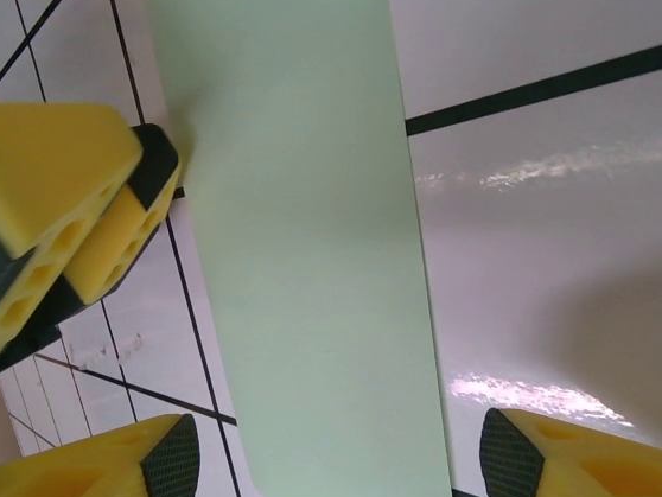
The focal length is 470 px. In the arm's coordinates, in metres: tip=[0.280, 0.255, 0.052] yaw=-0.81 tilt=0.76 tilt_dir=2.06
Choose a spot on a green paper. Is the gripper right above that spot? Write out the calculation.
Green paper: pixel (278, 61)
Where the gripper would land: (445, 361)
Gap right in the picture ≈ -0.056 m
Gap up in the picture ≈ 0.078 m
Picture right, in the arm's axes = (cos(yaw), sin(yaw)) = (cos(-0.81), sin(-0.81)) = (0.689, -0.724)
Picture up, in the arm's axes = (-sin(yaw), cos(yaw)) = (0.724, 0.689)
Move = gap right × picture right + gap up × picture up = -0.056 × (0.689, -0.724) + 0.078 × (0.724, 0.689) = (0.018, 0.094) m
Target = tip + move = (0.280, 0.255) + (0.018, 0.094) = (0.298, 0.349) m
Distance to move = √(0.018² + 0.094²) = 0.096 m
Lined up (within 0.02 m)? 0.096 ≥ 0.02, so no
